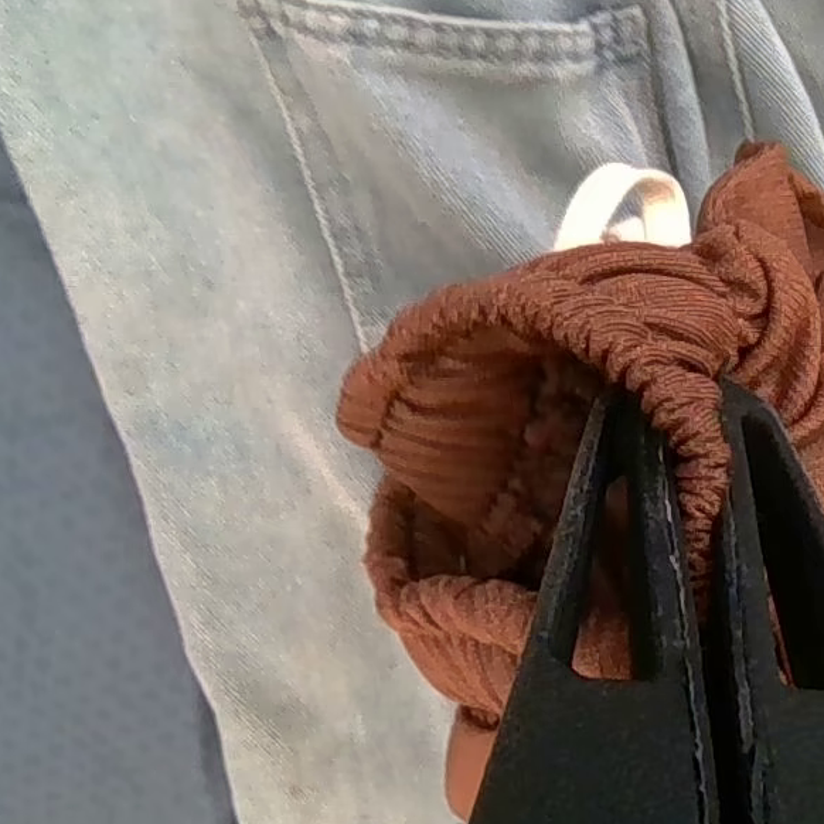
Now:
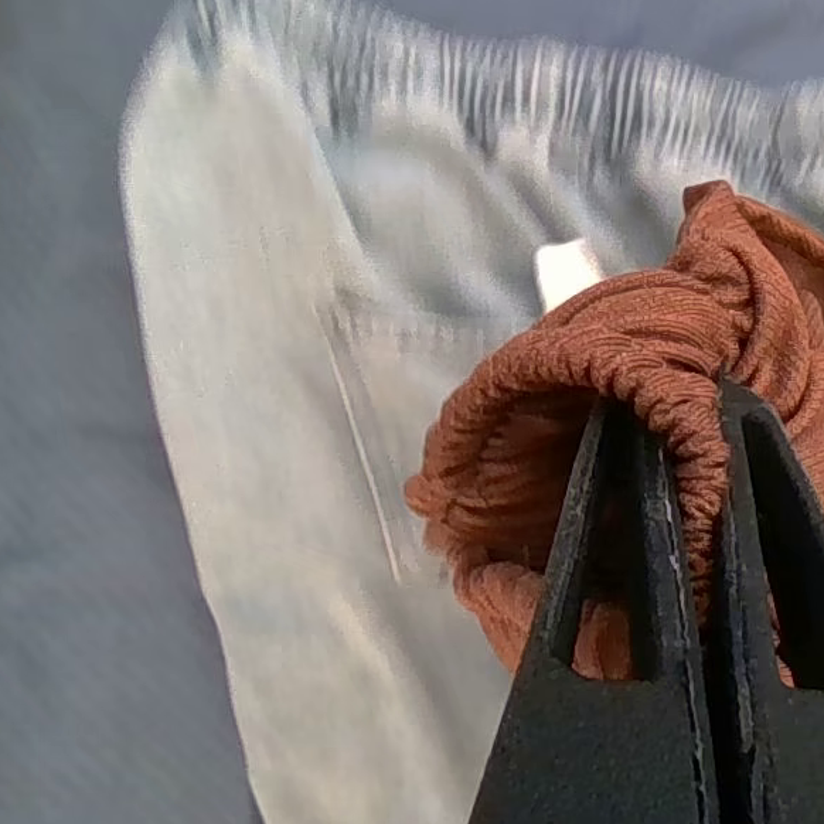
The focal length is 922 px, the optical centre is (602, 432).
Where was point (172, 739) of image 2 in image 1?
[87, 600]
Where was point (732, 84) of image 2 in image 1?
out of view
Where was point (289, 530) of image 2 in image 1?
[219, 328]
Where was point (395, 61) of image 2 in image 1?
out of view
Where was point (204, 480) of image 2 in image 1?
[95, 254]
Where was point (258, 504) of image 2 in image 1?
[173, 290]
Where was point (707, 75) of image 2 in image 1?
out of view
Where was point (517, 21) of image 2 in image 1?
out of view
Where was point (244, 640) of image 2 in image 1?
[167, 477]
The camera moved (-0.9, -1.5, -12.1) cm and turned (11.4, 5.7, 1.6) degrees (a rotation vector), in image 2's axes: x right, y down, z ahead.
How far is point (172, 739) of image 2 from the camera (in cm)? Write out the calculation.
In image 1: (87, 600)
Lens distortion: small
Corrected for the turn = (87, 600) rotated by (-11.4, -5.7, -1.6) degrees = (-71, 836)
Parallax in x = -71 - 172 = -243 px
Pixels from centre = -71 - 602 = -673 px
Depth = (focal length * move right - pixels from centre * move ahead) / parallax = (922 * (-0.9) - (-673) * (-12.1)) / (-243) = (-829.8 - 8143.3) / (-243) = -8973.1 / (-243) = 36.9 cm
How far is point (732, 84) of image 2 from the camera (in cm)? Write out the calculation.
In image 1: out of view, so can't triangulate
Depth: about 44.9 cm
